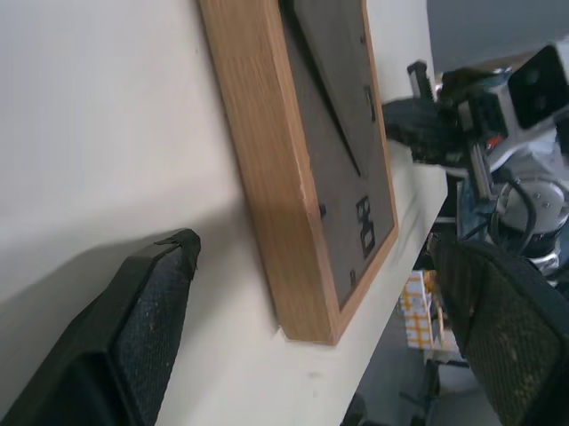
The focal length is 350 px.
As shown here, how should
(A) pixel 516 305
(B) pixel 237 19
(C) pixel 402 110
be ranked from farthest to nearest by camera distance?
(C) pixel 402 110 > (B) pixel 237 19 > (A) pixel 516 305

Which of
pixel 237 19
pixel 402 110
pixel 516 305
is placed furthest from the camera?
pixel 402 110

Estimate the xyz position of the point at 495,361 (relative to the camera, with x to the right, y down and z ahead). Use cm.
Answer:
(4.3, 3.0, 7.1)

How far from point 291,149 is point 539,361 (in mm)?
78

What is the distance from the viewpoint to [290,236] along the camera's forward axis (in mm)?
118

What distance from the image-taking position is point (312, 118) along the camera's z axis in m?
0.12

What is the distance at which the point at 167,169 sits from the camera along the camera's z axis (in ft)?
0.32

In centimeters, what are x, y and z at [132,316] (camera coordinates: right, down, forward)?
(-2.7, 1.8, 6.1)

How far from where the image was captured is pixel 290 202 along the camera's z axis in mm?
113

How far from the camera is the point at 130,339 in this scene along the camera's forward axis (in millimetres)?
61

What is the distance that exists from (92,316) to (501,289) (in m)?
0.08

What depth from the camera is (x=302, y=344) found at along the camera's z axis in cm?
15.9

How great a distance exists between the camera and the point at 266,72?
0.10 m

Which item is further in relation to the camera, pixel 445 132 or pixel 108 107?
pixel 445 132

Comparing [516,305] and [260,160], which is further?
[260,160]

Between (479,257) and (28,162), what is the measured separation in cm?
9.7

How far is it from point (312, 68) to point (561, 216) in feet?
0.91

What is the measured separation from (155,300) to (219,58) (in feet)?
0.25

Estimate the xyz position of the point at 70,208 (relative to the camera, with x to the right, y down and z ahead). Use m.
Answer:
(-0.047, -0.001, 0.076)

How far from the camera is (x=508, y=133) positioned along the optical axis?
229 millimetres

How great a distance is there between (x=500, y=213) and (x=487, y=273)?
282mm

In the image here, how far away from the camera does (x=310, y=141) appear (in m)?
0.12

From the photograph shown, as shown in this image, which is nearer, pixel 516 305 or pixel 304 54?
pixel 516 305
